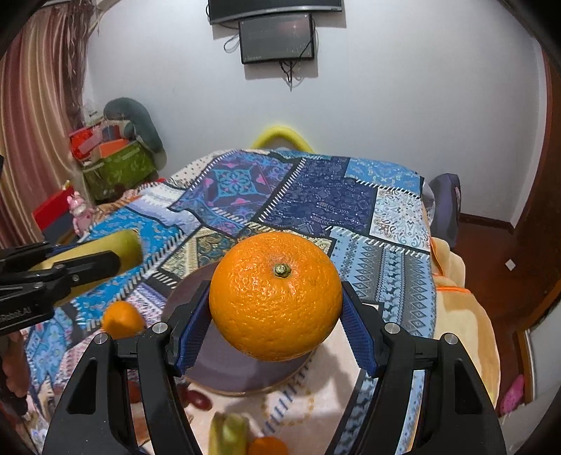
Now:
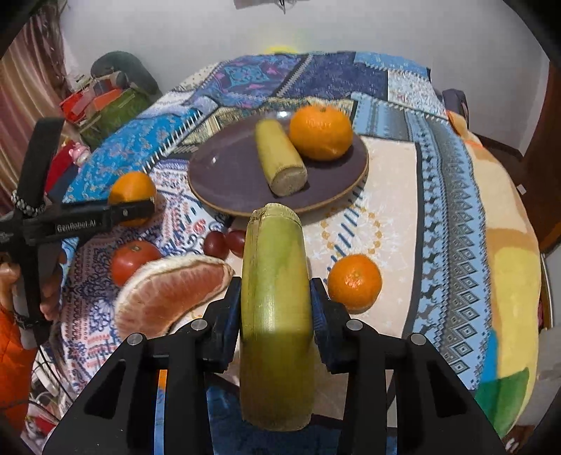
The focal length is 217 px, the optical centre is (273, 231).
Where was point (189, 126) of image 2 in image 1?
[170, 248]
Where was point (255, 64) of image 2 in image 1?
[246, 167]
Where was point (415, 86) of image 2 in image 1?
[402, 210]
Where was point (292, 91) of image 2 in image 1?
[275, 217]
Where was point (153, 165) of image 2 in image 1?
[134, 286]
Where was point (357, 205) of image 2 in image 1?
[298, 383]
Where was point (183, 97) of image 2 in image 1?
[172, 196]
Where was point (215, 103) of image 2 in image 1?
[197, 221]
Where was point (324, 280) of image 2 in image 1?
[257, 438]
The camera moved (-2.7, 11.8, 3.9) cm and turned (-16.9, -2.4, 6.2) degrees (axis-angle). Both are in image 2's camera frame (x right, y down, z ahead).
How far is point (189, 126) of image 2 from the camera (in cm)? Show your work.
Same point in image 1: (170, 248)
Lens distortion: too large to triangulate
Depth by eye: about 31.1 cm
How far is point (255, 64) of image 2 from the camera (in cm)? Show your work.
Same point in image 1: (246, 167)
Lens distortion: too large to triangulate
Depth by eye: about 42.0 cm
